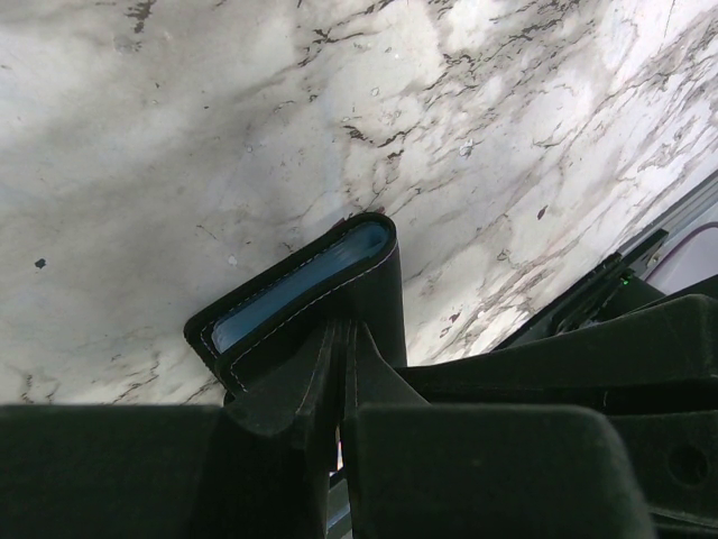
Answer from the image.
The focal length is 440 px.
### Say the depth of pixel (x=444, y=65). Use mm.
The camera is 138 mm from pixel (x=444, y=65).

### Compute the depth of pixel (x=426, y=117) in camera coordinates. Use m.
Approximately 0.146 m.

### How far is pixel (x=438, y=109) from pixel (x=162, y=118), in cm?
About 9.0 cm apart.

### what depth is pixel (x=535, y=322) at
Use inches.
Close to 15.7 in.

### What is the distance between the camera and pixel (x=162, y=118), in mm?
95 mm or so.

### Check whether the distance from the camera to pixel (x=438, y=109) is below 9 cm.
No.

